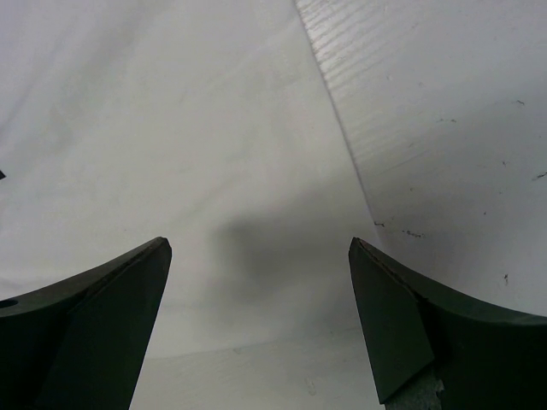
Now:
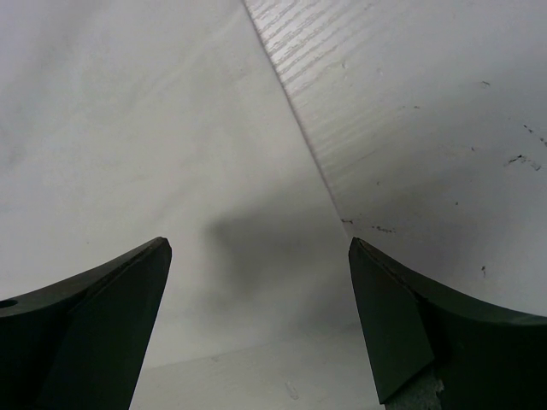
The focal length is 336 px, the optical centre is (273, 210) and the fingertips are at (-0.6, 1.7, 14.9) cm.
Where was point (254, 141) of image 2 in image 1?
[297, 142]
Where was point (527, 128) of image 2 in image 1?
out of view
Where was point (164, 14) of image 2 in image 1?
[224, 20]
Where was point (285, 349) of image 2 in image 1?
[307, 345]
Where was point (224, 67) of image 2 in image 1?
[275, 72]
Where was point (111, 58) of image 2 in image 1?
[168, 56]
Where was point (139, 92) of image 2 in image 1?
[191, 90]
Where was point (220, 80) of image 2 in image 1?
[271, 84]
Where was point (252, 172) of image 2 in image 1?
[293, 171]
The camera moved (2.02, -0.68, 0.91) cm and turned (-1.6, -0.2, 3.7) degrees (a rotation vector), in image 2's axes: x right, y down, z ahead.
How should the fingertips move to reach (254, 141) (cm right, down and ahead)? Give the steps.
In image 1: (297, 142)
Lens distortion: small
With the camera's turn undone = (297, 142) rotated by (1.6, 0.2, -3.7) degrees = (294, 131)
Shift in x = 294 − 254 = 40 px
Pixels from centre = 294 − 273 = 21 px
Depth = (focal length × move right − pixels from centre × move ahead) / shift = (336 × 2.02 − 21 × 0.91) / 40 = (678.72 − 19.11) / 40 = 659.61 / 40 = 16.5 cm
Right of the camera = (x − centre x) × depth / focal length = (254 − 273) × 16.5 / 336 = -0.9 cm
Down from the camera = (y − centre y) × depth / focal length = (141 − 210) × 16.5 / 336 = -3.4 cm
From the fingertips = (right, down, depth) − fingertips = (-0.9, -3.4, 16.5) − (-0.6, 1.7, 14.9) = (-0.3, -5.1, 1.6) cm
Between the fingers? no
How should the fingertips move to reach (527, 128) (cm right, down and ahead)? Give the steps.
In image 1: out of view, so can't triangulate
Estimated depth ≈ 14.5 cm
Right of the camera ≈ 11.1 cm
Down from the camera ≈ -3.6 cm
From the fingertips = (right, down, depth) − fingertips = (11.1, -3.6, 14.5) − (-0.6, 1.7, 14.9) = (11.7, -5.3, -0.4) cm
Between the fingers? no
